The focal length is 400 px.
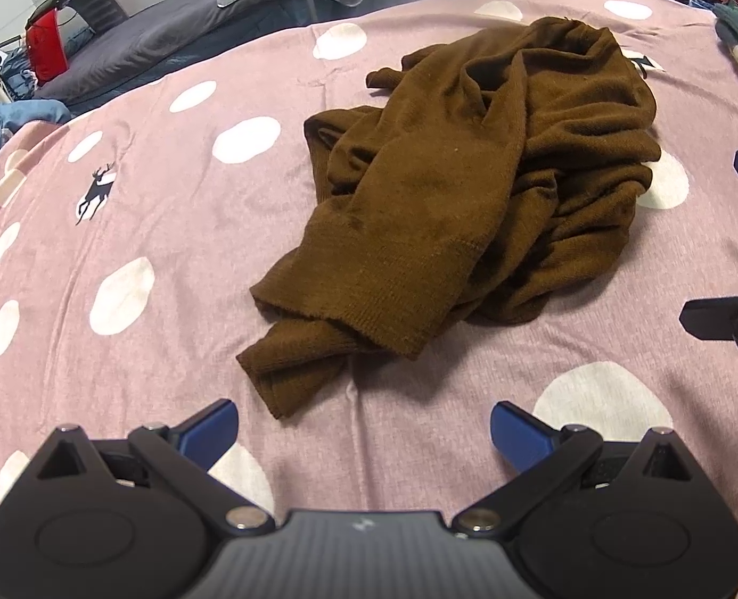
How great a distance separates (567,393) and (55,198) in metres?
0.567

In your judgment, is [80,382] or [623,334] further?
[80,382]

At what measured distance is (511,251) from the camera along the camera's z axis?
165mm

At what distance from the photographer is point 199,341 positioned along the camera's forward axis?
21.8cm

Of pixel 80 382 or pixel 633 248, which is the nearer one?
pixel 633 248

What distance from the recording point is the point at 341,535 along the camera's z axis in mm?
53

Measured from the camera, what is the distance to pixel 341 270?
0.597ft

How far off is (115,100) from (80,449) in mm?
667

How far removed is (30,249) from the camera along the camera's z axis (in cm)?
33.0

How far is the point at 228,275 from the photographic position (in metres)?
0.243

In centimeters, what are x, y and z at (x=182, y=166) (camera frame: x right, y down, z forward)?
(-17.8, -12.9, 33.4)

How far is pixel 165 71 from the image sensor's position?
0.863 metres

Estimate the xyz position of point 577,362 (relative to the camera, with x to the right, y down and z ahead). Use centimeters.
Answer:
(9.6, 2.8, 16.2)

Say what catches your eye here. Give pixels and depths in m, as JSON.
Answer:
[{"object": "brown sweater", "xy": [470, 200], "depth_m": 0.164}, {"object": "pink spotted blanket", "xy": [156, 222], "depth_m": 0.295}]

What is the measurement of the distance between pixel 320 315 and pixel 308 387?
3.4cm

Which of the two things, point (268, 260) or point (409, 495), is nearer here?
point (409, 495)

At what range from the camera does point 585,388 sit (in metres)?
0.155

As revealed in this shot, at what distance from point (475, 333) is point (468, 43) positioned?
0.767ft
